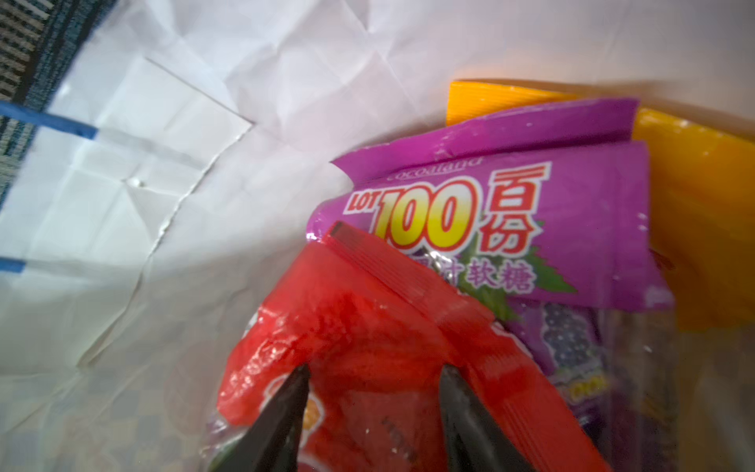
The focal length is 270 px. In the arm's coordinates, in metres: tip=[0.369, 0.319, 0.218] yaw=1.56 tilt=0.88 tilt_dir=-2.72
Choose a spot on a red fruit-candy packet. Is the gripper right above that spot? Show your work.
Red fruit-candy packet: pixel (360, 313)
Where the gripper would land: (370, 385)
Error right in the picture ≈ 0.003 m
Error up in the picture ≈ 0.023 m
Picture right, in the arm's axes = (cos(yaw), sin(yaw)) = (cos(1.56), sin(1.56)) = (0.011, 1.000)
Picture up, in the arm's axes = (-sin(yaw), cos(yaw)) = (-1.000, 0.011)
Move = error right * picture right + error up * picture up = 0.003 * (0.011, 1.000) + 0.023 * (-1.000, 0.011) = (-0.023, 0.003) m
New position = tip + move = (0.369, 0.319) + (-0.023, 0.003) = (0.346, 0.322) m
Distance to move = sqrt((-0.023)^2 + 0.003^2) = 0.023 m
Lined up (within 0.02 m)? 0.023 >= 0.02, so no
